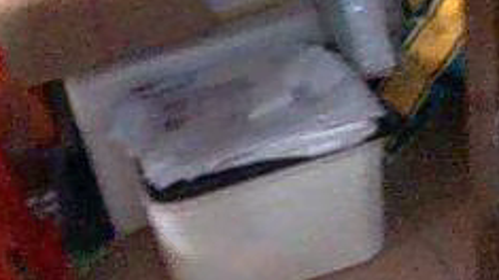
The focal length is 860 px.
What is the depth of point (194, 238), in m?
1.071
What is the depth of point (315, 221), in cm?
109.9
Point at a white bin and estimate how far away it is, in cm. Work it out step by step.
Position in the image: (294, 211)
Opposite edges: (161, 250), (380, 207)
Apparent size = √((380 − 161)² + (250 − 207)²) = 223 px
Actual size ≈ 28.8 cm
Depth = focal length × actual size ÷ apparent size = 860 × 28.8 ÷ 223 = 111.1 cm
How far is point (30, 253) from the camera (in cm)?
115.1
